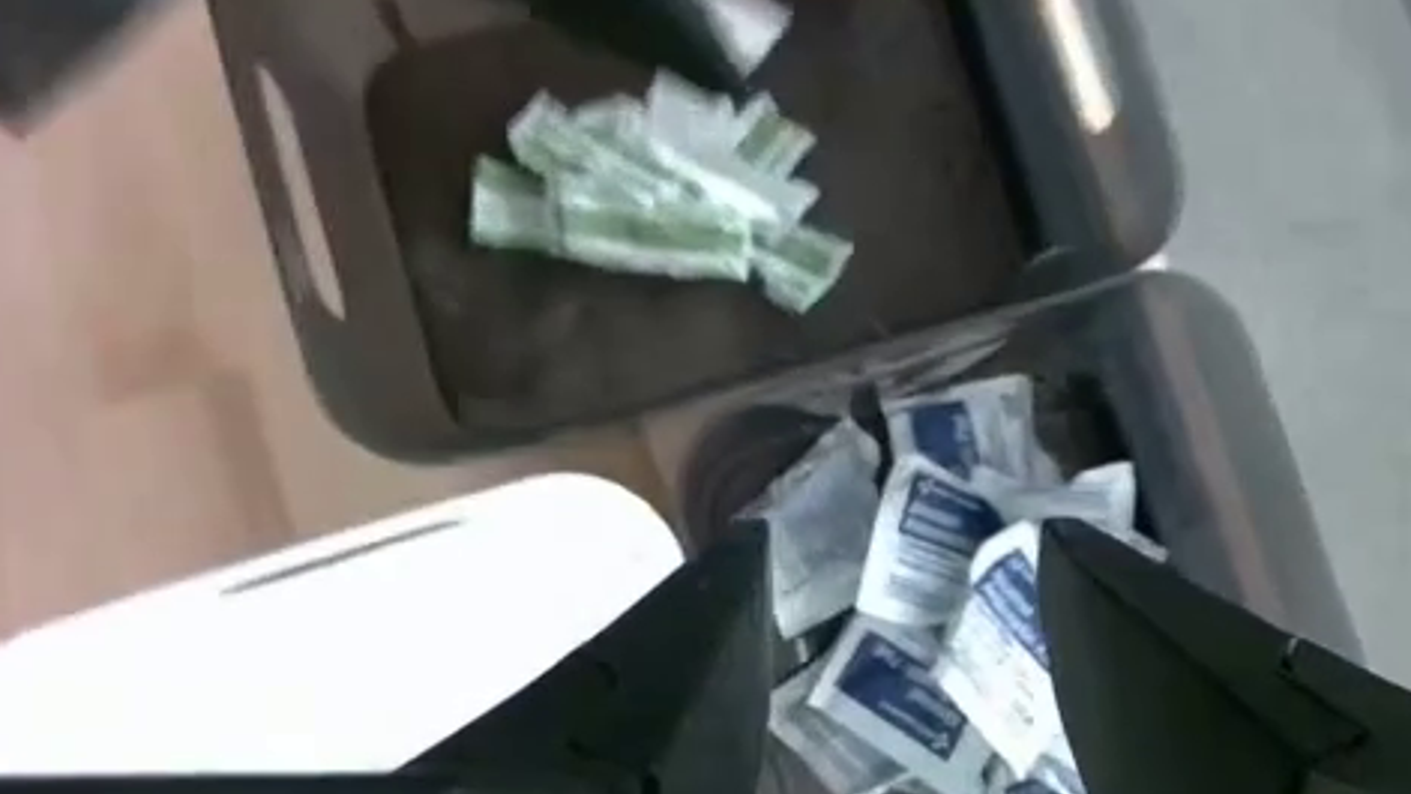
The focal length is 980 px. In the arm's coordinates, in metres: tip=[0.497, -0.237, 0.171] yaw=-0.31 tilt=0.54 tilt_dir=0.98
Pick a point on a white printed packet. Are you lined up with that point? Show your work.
White printed packet: at (819, 501)
Where the gripper would land: (774, 572)
Offset right in the image: about 0.011 m
Offset up in the image: about 0.020 m
Image right, in the arm's axes = (cos(yaw), sin(yaw)) = (cos(-0.31), sin(-0.31)) = (0.952, -0.305)
Image up, in the arm's axes = (-sin(yaw), cos(yaw)) = (0.305, 0.952)
Move = offset right * image right + offset up * image up = 0.011 * (0.952, -0.305) + 0.020 * (0.305, 0.952) = (0.017, 0.016) m
New position = tip + move = (0.497, -0.237) + (0.017, 0.016) = (0.514, -0.221) m
Length of the move = sqrt(0.017^2 + 0.016^2) = 0.023 m
Lined up (within 0.02 m)? 0.023 >= 0.02, so no
